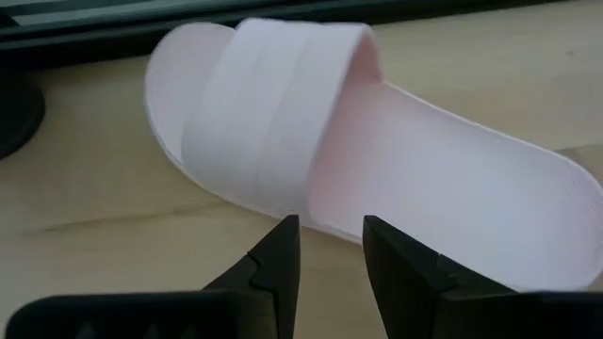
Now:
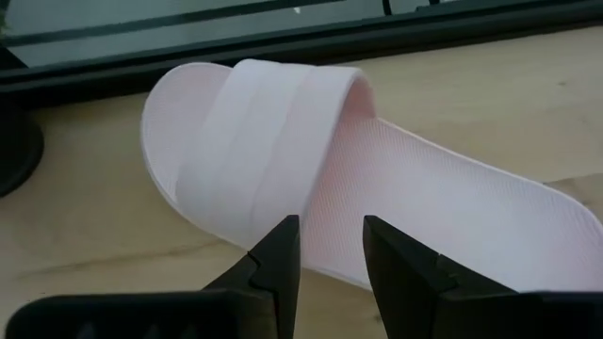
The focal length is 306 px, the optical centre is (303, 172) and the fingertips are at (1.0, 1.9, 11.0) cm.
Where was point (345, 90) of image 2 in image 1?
[351, 51]
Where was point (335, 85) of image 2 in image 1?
[341, 45]
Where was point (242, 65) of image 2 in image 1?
[245, 25]
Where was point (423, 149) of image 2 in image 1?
[431, 114]
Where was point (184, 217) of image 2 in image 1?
[190, 178]
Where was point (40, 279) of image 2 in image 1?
[44, 237]
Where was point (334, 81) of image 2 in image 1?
[340, 41]
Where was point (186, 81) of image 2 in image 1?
[188, 42]
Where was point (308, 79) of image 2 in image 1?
[313, 39]
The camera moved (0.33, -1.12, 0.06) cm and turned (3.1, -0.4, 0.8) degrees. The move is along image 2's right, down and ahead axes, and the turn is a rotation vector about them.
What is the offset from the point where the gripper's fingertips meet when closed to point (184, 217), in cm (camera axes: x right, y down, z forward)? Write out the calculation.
Same point in image 1: (190, 178)
Lens distortion: small
Corrected for the turn = (190, 178) rotated by (-3.1, 0.4, -0.8) degrees = (192, 196)
Shift in y = 196 − 217 = -21 px
Pixels from centre = 196 − 172 = 24 px
Depth = (focal length × move down − pixels from centre × move ahead) ÷ shift = (306 × (-1.12) − 24 × 0.06) ÷ (-21) = (-342.72 − 1.44) ÷ (-21) = -344.16 ÷ (-21) = 16.4 cm
Right of the camera = (x − centre x) × depth ÷ focal length = (184 − 303) × 16.4 ÷ 306 = -6.4 cm
Down from the camera = (y − centre y) × depth ÷ focal length = (217 − 172) × 16.4 ÷ 306 = 2.4 cm
Offset = (right, down, depth) − fingertips = (-6.4, 2.4, 16.4) − (1.0, 1.9, 11.0) = (-7.4, 0.5, 5.4) cm
Would closing now pinch that exact spot? no
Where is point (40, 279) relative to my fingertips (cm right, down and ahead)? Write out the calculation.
Same point in image 1: (44, 237)
Lens distortion: small
Corrected for the turn = (44, 237) rotated by (-3.1, 0.4, -0.8) degrees = (45, 258)
Shift in y = 258 − 279 = -21 px
Pixels from centre = 258 − 172 = 86 px
Depth = (focal length × move down − pixels from centre × move ahead) ÷ shift = (306 × (-1.12) − 86 × 0.06) ÷ (-21) = (-342.72 − 5.16) ÷ (-21) = -347.88 ÷ (-21) = 16.6 cm
Right of the camera ≈ -14.5 cm
Down from the camera ≈ 5.9 cm
Offset = (right, down, depth) − fingertips = (-14.5, 5.9, 16.6) − (1.0, 1.9, 11.0) = (-15.5, 4.0, 5.6) cm
Would closing now pinch that exact spot? no
